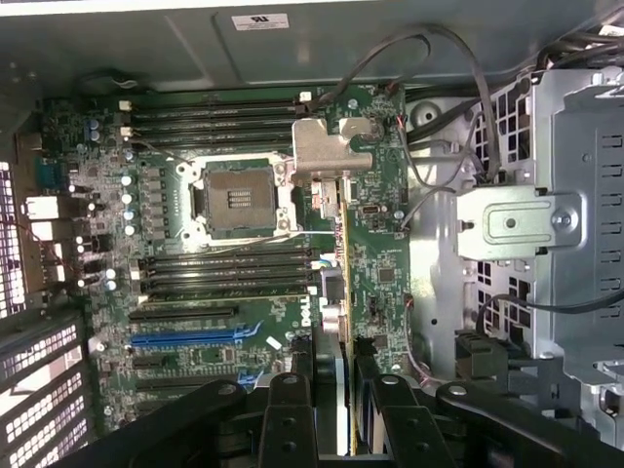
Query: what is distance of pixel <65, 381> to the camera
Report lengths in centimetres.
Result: 30.2 centimetres.
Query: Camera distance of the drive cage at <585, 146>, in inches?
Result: Its depth is about 9.8 inches.
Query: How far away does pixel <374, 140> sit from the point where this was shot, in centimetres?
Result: Depth: 32.3 centimetres.
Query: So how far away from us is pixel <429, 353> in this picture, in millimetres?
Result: I'd say 357 millimetres.
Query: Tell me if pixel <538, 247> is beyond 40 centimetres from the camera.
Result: no
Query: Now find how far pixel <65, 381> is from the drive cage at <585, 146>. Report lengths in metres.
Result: About 0.417 metres.
